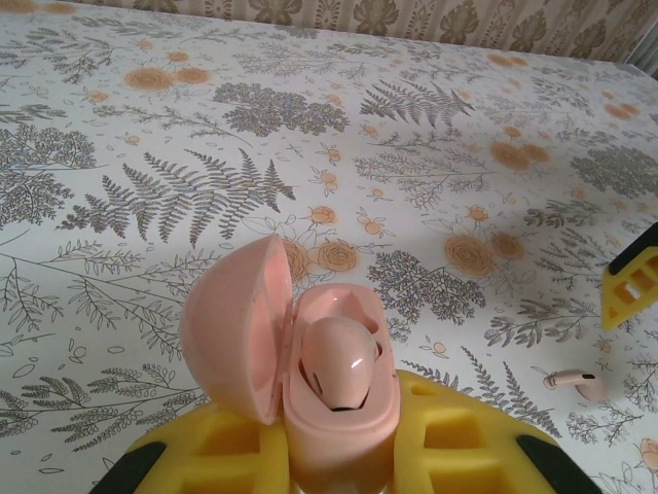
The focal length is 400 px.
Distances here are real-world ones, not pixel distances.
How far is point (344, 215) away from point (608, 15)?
69.2 cm

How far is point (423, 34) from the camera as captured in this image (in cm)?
59.6

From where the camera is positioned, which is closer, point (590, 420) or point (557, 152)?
point (590, 420)

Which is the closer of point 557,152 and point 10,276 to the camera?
point 10,276

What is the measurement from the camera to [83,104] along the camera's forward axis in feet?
1.080

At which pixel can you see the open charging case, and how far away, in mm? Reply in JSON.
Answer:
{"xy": [258, 340], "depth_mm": 68}

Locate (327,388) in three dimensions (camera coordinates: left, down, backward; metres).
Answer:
(0.001, 0.024, -0.068)

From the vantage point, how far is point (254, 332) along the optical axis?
0.066 metres

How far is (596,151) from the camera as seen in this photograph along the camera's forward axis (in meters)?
0.475

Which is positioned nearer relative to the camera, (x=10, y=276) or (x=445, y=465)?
(x=445, y=465)

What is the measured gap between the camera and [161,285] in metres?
0.237

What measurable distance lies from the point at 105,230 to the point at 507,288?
0.922 ft

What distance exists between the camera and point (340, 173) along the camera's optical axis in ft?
1.122

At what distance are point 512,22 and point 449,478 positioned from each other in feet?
2.421

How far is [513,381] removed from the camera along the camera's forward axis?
0.806 ft

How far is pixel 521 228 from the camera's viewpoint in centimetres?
34.6

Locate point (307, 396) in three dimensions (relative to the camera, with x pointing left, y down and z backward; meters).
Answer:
(0.004, 0.026, -0.069)

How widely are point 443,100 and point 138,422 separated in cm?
44.8
